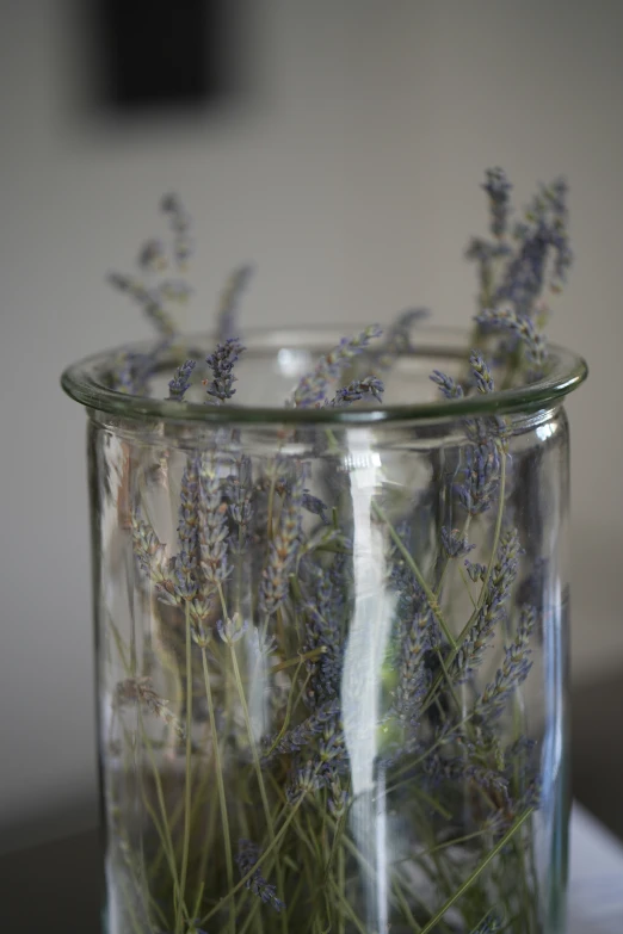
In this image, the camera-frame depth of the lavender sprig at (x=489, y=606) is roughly 389 mm.
